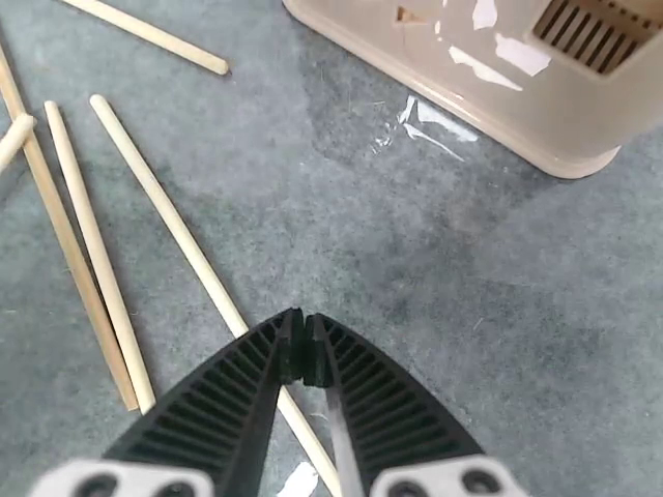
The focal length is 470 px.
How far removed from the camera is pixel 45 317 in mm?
179

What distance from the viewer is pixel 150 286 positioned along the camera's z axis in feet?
0.59

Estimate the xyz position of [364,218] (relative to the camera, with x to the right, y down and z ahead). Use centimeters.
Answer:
(0.9, -1.2, 18.0)

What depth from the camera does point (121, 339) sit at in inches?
6.86

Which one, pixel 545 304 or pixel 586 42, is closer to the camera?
pixel 586 42

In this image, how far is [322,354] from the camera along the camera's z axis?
0.12m

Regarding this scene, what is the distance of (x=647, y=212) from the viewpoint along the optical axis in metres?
0.18

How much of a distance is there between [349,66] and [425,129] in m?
0.04

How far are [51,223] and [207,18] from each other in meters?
0.10

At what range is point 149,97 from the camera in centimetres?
18.9

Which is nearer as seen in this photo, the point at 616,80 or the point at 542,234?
the point at 616,80

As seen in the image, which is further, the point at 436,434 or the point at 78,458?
the point at 78,458

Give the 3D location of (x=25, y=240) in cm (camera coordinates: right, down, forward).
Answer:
(-12.3, -0.3, 18.3)

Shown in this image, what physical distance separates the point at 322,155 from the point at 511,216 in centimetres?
7.6

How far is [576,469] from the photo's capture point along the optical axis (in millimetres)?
166

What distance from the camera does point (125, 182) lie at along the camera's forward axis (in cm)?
18.5

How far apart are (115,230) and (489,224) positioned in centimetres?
14.4

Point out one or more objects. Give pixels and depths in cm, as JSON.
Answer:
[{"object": "long loose chopstick", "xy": [167, 212], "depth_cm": 18.0}]
